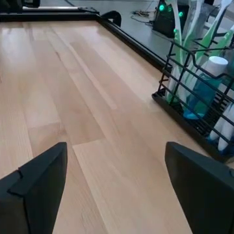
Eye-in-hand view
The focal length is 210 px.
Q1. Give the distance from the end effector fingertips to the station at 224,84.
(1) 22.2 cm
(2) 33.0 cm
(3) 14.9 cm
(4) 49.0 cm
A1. 1

